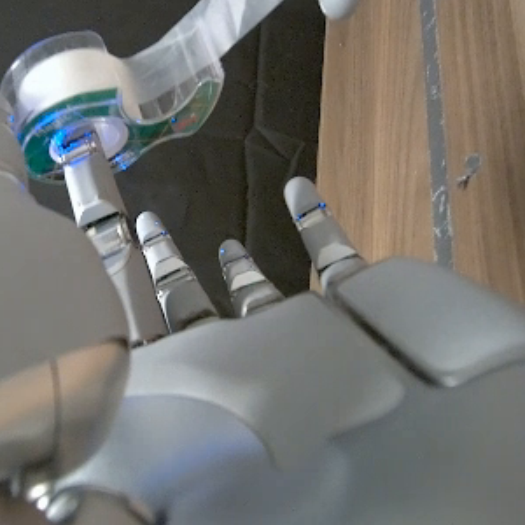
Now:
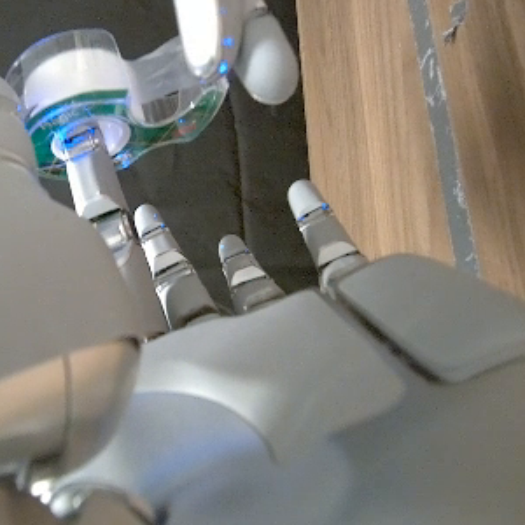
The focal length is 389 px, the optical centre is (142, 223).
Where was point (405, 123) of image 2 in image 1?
[414, 243]
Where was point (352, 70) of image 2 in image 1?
[369, 178]
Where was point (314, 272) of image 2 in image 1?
hidden
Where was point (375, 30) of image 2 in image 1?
[396, 150]
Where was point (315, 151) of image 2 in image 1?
hidden
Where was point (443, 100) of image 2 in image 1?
[453, 235]
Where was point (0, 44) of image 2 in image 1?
hidden
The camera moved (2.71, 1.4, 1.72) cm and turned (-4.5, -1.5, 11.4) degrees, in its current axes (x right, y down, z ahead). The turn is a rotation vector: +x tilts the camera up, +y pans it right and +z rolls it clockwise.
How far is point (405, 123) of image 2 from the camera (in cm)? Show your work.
Match in image 1: (414, 243)
Lens distortion: small, but non-square pixels can throw off triangulation
Depth by eye: about 27.5 cm
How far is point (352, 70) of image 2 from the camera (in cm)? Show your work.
Match in image 1: (369, 178)
Lens distortion: small, but non-square pixels can throw off triangulation
Depth by eye: about 36.6 cm
